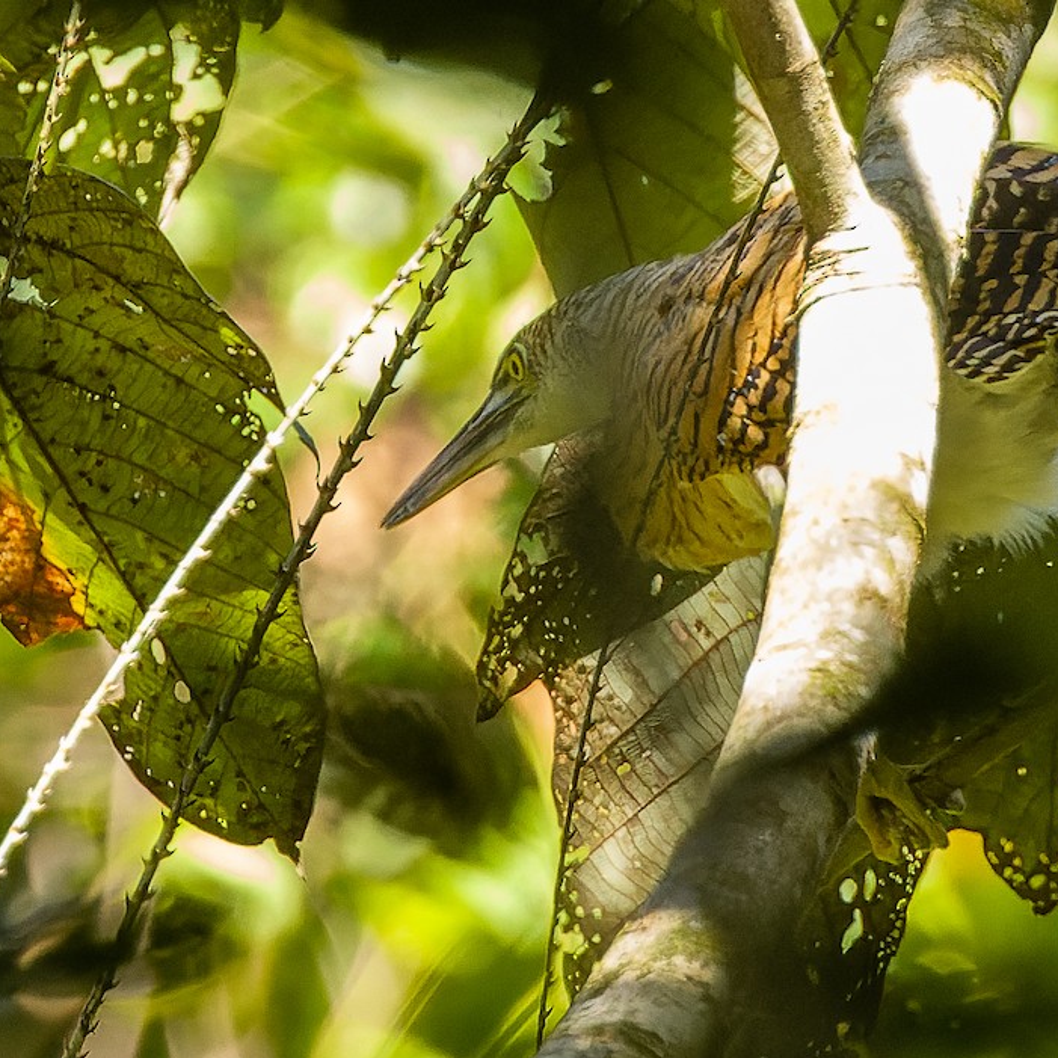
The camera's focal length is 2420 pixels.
The estimated depth of the forest bittern from the camera is 1.3 m.
The picture puts point (x=2, y=136) at a depth of 1.2 m.
The z-distance from the camera to the green leaf at (x=142, y=477) is 1.1 m.
From the lens, point (x=681, y=46) is about 1.3 m away.
The distance of the forest bittern at (x=747, y=372) from the green leaf at (x=142, y=477) is about 0.3 m.
As far as I can tell, point (x=1054, y=246) is 1.2 m from the camera.
As far as I can tell, point (x=1004, y=296) is 1.2 m from the camera.
Between point (x=1054, y=246) and point (x=2, y=136), the distance is 0.5 m.
